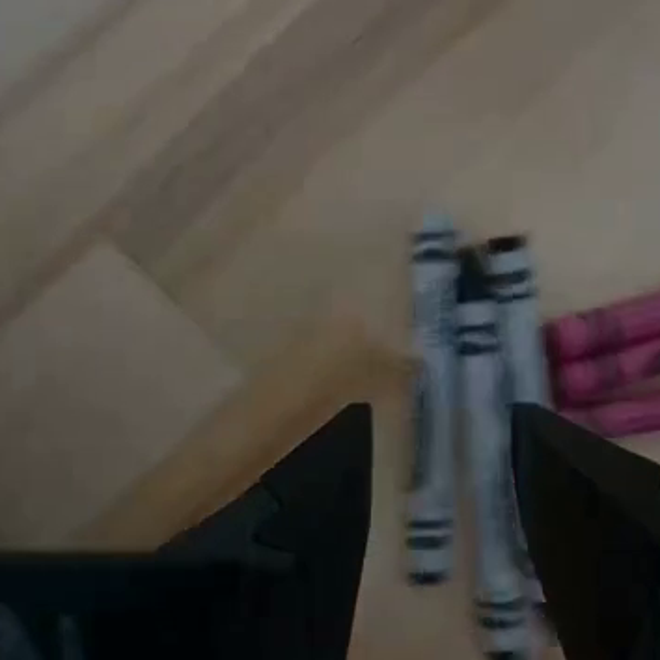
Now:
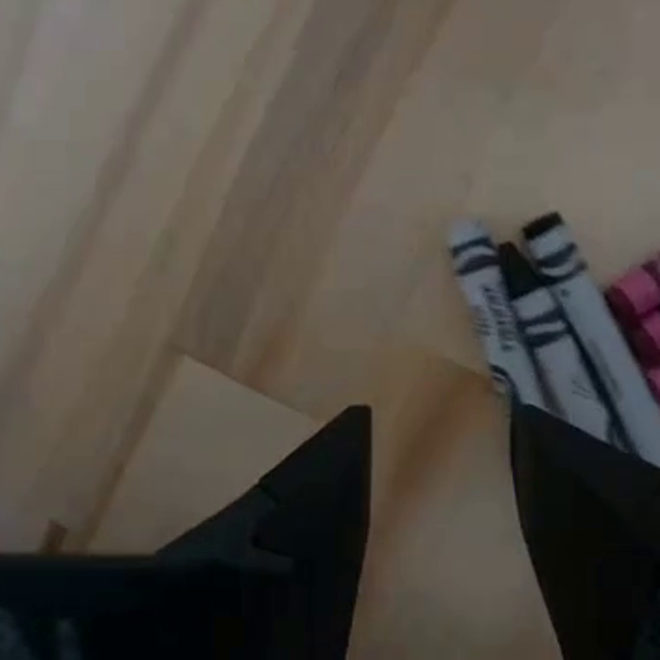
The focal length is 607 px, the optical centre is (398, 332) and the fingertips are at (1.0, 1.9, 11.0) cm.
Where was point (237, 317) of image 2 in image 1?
[178, 222]
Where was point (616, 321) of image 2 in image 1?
[545, 355]
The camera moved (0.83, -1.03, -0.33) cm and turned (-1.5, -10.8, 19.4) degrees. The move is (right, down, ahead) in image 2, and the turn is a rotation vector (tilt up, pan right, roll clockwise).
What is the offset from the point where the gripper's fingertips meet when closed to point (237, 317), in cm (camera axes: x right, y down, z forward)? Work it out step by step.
In image 1: (178, 222)
Lens distortion: small
Without the rotation = (178, 222) rotated by (1.5, 10.8, -19.4) degrees = (273, 269)
Shift in y = 269 - 317 = -48 px
Pixels from centre = 269 - 332 = -63 px
Depth = (focal length * move down - pixels from centre * move ahead) / shift = (607 * (-1.03) - (-63) * (-0.33)) / (-48) = (-625.21 - 20.79) / (-48) = -646 / (-48) = 13.5 cm
Right of the camera = (x - centre x) * depth / focal length = (237 - 398) * 13.5 / 607 = -3.6 cm
Down from the camera = (y - centre y) * depth / focal length = (317 - 332) * 13.5 / 607 = -0.3 cm
From the fingertips = (right, down, depth) - fingertips = (-3.6, -0.3, 13.5) - (1.0, 1.9, 11.0) = (-4.6, -2.2, 2.5) cm
Is that point where the fingertips would close? no
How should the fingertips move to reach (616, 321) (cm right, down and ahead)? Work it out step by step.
In image 1: (545, 355)
Lens distortion: small
Without the rotation = (545, 355) rotated by (1.5, 10.8, -19.4) degrees = (668, 267)
Shift in y = 267 - 321 = -54 px
Pixels from centre = 267 - 332 = -65 px
Depth = (focal length * move down - pixels from centre * move ahead) / shift = (607 * (-1.03) - (-65) * (-0.33)) / (-54) = (-625.21 - 21.45) / (-54) = -646.66 / (-54) = 12.0 cm
Right of the camera = (x - centre x) * depth / focal length = (616 - 398) * 12.0 / 607 = 4.3 cm
Down from the camera = (y - centre y) * depth / focal length = (321 - 332) * 12.0 / 607 = -0.2 cm
From the fingertips = (right, down, depth) - fingertips = (4.3, -0.2, 12.0) - (1.0, 1.9, 11.0) = (3.3, -2.1, 1.0) cm
Is that point where the fingertips would close? no
